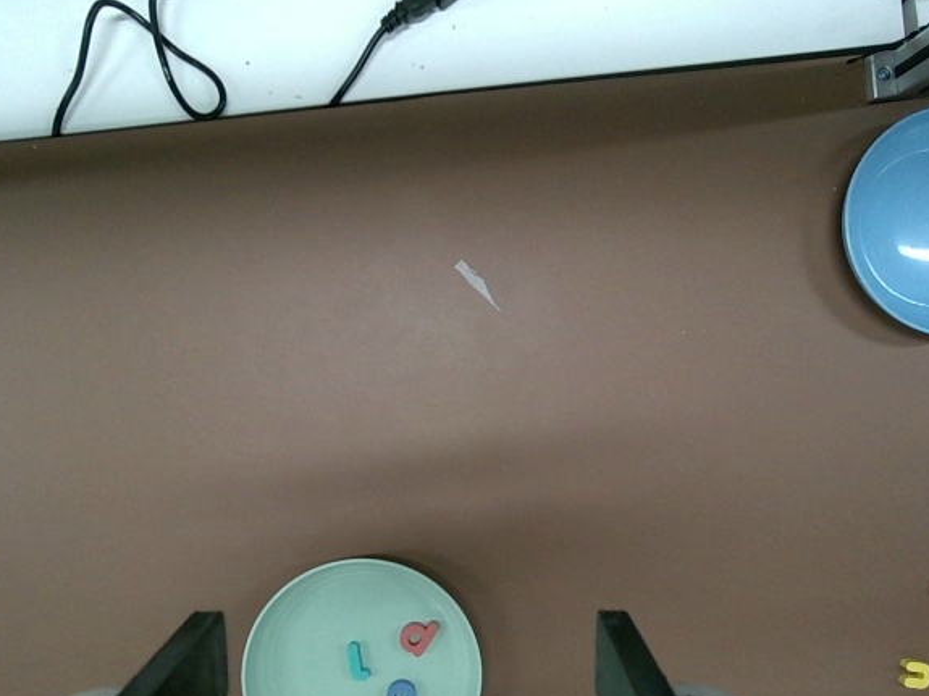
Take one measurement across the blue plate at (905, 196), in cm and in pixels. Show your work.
Physical span ≈ 17.5 cm
Edges: (903, 120), (903, 322)
Apparent span = 322 - 120 = 202 px
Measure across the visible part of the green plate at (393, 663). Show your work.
Physical span ≈ 19.6 cm
Edges: (243, 663), (480, 663)
Apparent span = 480 - 243 = 237 px
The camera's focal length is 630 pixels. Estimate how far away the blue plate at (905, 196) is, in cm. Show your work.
Depth = focal length * physical span / apparent span = 630 * 17.5 / 202 = 54.6 cm
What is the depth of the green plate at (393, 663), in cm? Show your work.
Depth = focal length * physical span / apparent span = 630 * 19.6 / 237 = 52.1 cm
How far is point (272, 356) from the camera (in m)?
0.536
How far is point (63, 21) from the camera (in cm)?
52.6
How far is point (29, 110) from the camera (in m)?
0.527
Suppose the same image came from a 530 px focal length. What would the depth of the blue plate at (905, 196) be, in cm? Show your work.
Depth = focal length * physical span / apparent span = 530 * 17.5 / 202 = 45.9 cm
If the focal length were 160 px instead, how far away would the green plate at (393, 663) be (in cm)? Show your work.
Depth = focal length * physical span / apparent span = 160 * 19.6 / 237 = 13.2 cm
